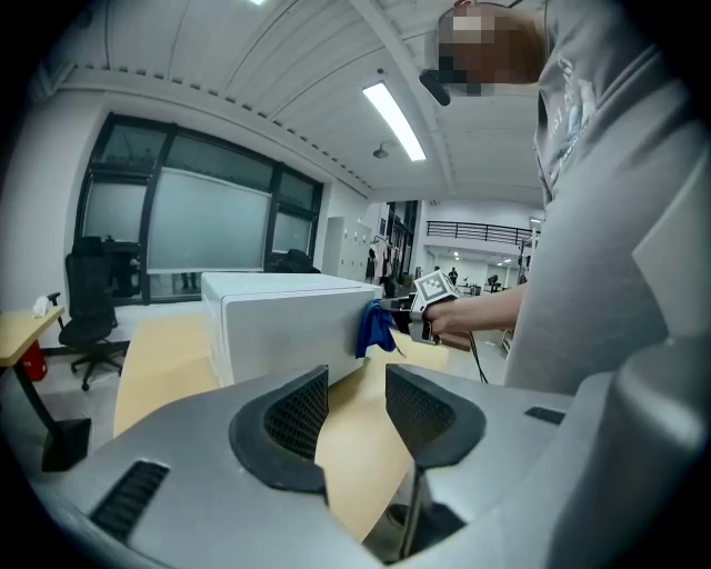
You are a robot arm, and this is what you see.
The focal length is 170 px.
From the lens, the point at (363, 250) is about 3.36 metres away.
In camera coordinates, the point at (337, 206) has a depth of 3.15 metres.
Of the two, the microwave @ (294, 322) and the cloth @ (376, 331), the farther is the cloth.
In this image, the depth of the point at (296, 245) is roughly 2.97 metres.
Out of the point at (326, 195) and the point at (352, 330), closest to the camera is the point at (352, 330).
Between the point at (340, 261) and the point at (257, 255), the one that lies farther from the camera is the point at (340, 261).
